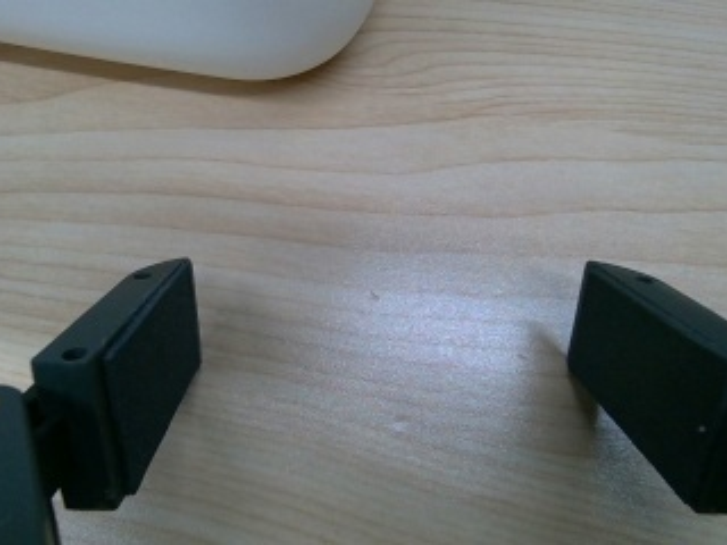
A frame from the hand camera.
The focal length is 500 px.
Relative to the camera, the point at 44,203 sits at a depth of 11.7 cm.
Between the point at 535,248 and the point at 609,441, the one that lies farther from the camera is the point at 535,248.
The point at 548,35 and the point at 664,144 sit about 4.9 cm from each other.
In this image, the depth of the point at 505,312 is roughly 10.8 cm.
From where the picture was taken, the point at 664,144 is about 13.4 cm away.
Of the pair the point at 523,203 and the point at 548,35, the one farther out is the point at 548,35.
